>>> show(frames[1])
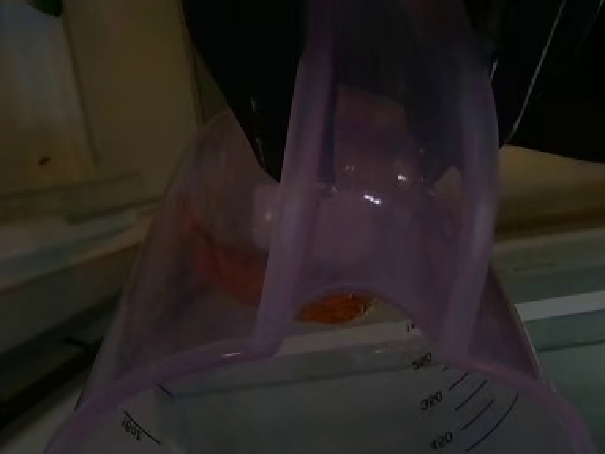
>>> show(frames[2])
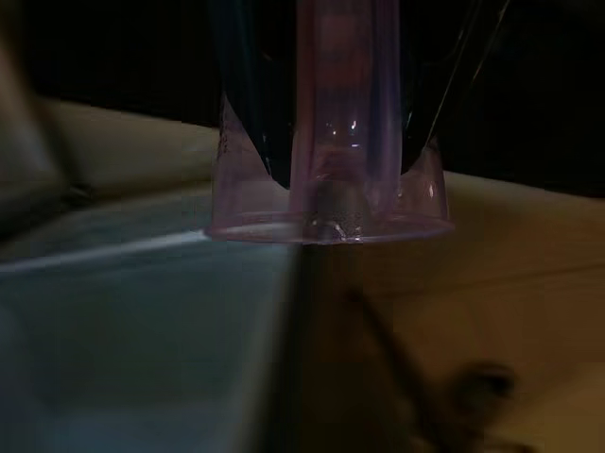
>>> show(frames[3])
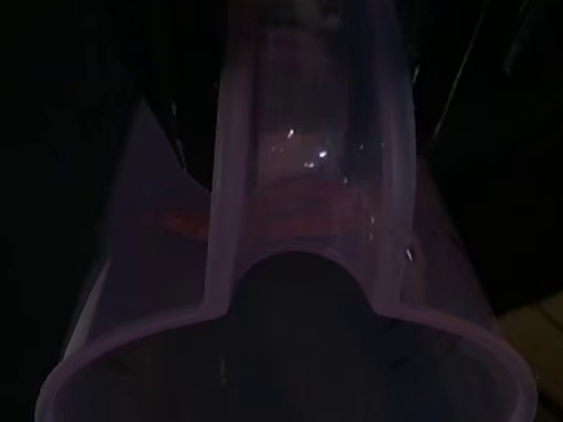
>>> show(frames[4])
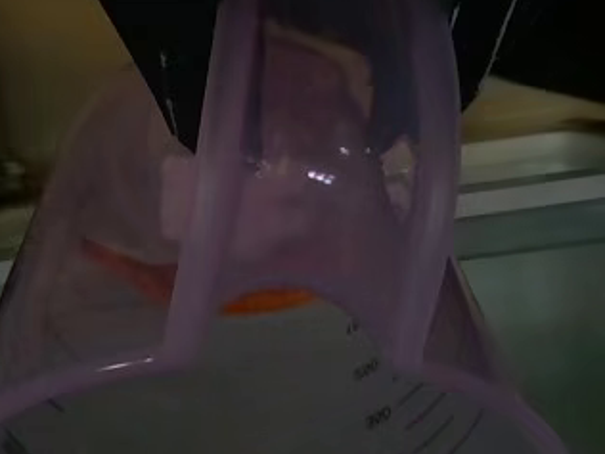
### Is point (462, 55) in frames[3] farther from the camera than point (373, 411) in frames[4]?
No.

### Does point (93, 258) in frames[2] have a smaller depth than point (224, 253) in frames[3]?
No.

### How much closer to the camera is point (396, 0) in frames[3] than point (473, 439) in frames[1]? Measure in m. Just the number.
0.049

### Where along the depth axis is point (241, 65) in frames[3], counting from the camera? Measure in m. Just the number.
0.077

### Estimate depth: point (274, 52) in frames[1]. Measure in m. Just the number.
0.067

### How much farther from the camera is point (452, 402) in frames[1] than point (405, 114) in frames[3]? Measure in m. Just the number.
0.056

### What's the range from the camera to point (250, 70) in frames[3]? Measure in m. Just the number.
0.079

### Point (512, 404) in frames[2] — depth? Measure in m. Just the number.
0.857

